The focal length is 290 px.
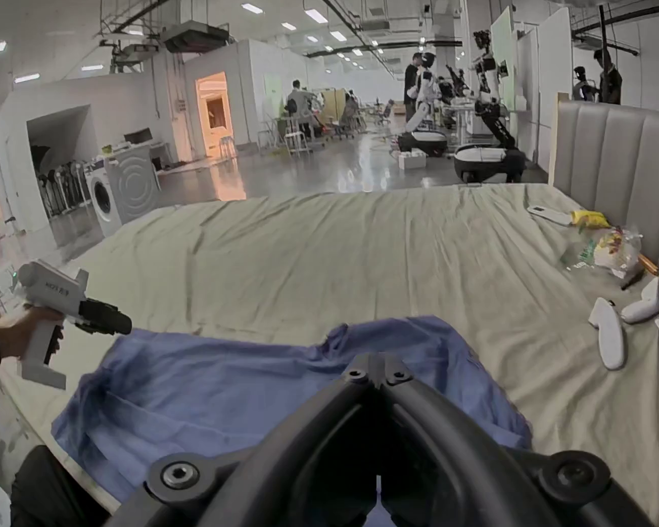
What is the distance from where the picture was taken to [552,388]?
276mm

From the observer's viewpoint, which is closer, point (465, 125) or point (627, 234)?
point (627, 234)

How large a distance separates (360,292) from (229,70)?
7.857 meters

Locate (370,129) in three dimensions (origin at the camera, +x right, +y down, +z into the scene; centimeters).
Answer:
(90.5, -318.6, 628.0)

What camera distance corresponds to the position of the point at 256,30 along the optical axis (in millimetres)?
5882

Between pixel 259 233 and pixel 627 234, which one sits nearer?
pixel 627 234

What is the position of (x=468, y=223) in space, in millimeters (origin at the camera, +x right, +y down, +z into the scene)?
(378, -105, 713)

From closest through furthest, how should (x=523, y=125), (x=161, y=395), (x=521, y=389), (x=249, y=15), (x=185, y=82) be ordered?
(x=521, y=389), (x=161, y=395), (x=523, y=125), (x=249, y=15), (x=185, y=82)

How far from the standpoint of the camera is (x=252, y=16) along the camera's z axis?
563.6 centimetres

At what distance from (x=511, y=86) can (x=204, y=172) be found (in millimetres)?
5560

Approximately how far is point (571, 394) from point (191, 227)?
1170 millimetres

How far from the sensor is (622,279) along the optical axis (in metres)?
0.374

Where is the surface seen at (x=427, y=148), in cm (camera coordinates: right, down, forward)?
(132.1, -157.8, 356.2)

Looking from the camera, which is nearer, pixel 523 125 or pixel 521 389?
pixel 521 389

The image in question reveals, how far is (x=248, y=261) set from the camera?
714mm

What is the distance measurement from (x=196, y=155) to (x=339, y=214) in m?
7.848

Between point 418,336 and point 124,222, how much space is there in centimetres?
292.3

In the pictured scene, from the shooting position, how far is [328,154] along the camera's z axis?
195.93 inches

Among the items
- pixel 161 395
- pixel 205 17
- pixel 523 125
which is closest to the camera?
pixel 161 395

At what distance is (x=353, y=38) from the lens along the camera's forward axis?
5.956 m

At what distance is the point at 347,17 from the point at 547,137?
6.514 metres

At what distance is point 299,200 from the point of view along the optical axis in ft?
3.637

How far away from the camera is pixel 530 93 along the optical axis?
2509 mm
